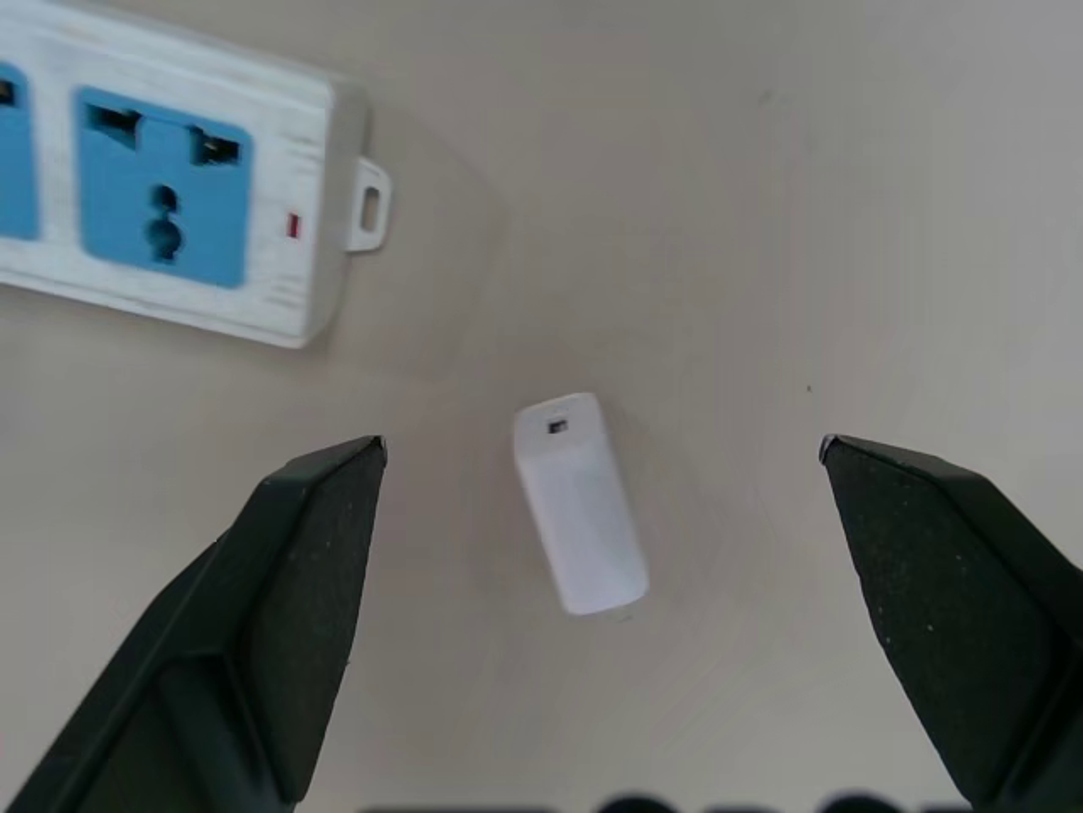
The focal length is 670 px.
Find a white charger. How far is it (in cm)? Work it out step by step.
Pixel: (579, 527)
Edge pixels: (547, 400), (608, 610)
Size in the image = sqrt((608 - 547)**2 + (610 - 400)**2) = 219 px
Real size ~ 5.8 cm
Depth = focal length * real size / size in the image = 670 * 5.8 / 219 = 17.7 cm
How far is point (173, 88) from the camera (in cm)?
12.3
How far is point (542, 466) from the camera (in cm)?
16.3
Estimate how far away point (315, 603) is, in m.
0.07
